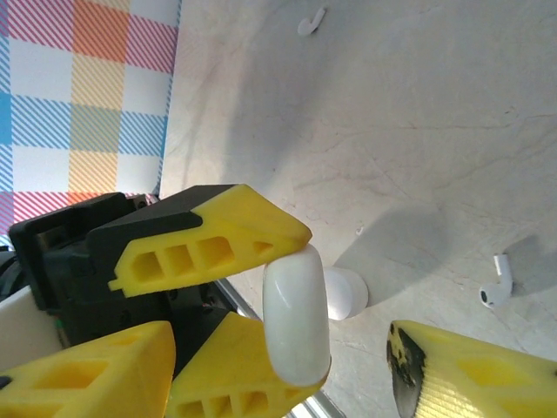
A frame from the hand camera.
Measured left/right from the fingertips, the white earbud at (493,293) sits 0.12 m to the right.
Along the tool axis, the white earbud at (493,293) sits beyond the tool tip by 0.09 m.
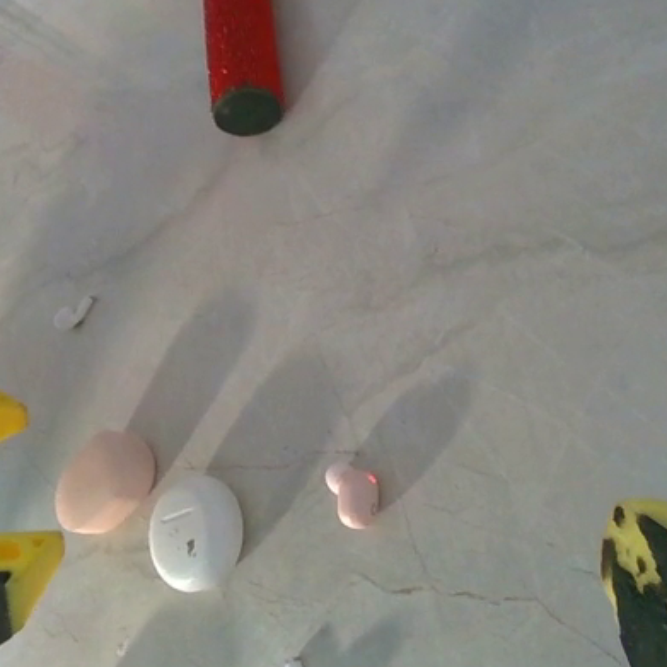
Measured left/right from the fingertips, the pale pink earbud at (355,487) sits 0.03 m to the right.
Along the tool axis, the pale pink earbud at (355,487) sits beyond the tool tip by 0.13 m.
